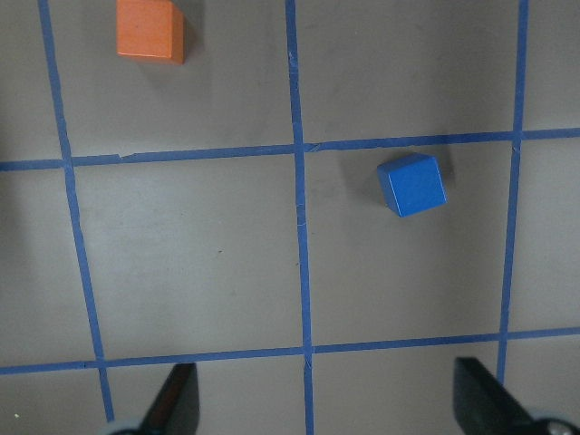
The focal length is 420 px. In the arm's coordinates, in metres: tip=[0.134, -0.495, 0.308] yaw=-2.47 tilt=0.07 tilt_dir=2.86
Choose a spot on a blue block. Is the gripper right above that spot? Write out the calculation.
Blue block: pixel (411, 183)
Spot straight below the gripper: (293, 226)
Offset right in the image ≈ 0.115 m
Offset up in the image ≈ 0.049 m
Image right, in the arm's axes = (cos(yaw), sin(yaw)) = (cos(-2.47), sin(-2.47)) = (-0.783, -0.622)
Image up, in the arm's axes = (-sin(yaw), cos(yaw)) = (0.622, -0.783)
Move = offset right × image right + offset up × image up = 0.115 × (-0.783, -0.622) + 0.049 × (0.622, -0.783) = (-0.060, -0.110) m
Target = tip + move = (0.134, -0.495) + (-0.060, -0.110) = (0.074, -0.605) m
Length of the move = √((-0.060)² + (-0.110)²) = 0.125 m
Lined up (within 0.02 m)? 0.125 ≥ 0.02, so no
